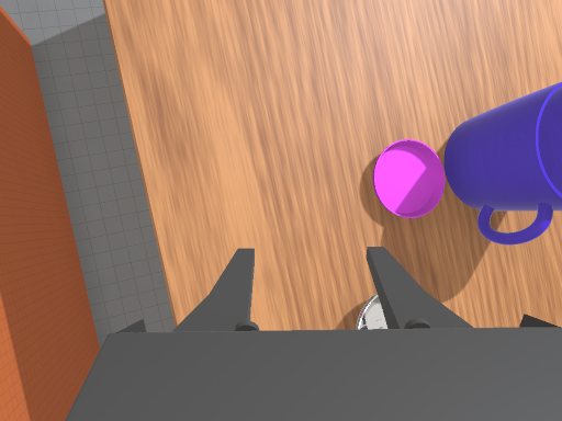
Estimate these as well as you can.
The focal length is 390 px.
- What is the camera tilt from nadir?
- 14°
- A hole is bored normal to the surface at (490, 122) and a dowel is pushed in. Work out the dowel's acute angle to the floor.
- 2°
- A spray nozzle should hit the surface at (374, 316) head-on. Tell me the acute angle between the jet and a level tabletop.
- 89°
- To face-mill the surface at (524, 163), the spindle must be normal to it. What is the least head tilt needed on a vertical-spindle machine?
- 90°
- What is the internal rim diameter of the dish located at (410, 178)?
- 3 in
